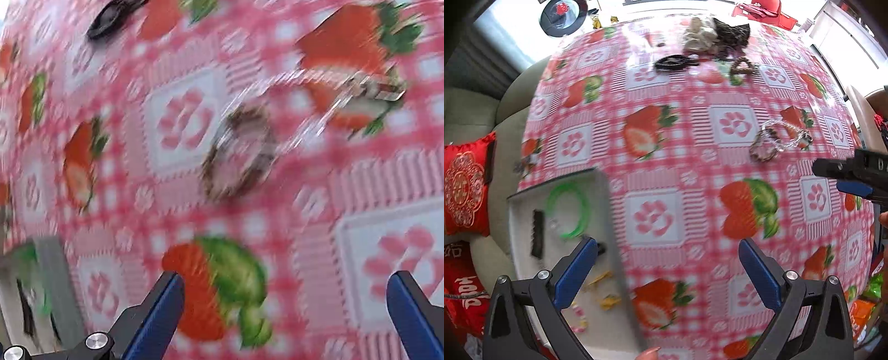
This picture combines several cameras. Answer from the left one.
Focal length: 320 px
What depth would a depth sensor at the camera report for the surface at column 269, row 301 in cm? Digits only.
19.1

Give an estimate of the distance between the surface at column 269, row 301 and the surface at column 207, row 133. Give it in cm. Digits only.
12.1

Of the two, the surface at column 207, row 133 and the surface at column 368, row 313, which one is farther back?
surface at column 207, row 133

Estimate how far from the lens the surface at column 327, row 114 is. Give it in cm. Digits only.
17.8

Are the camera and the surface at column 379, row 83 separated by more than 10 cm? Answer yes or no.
Yes

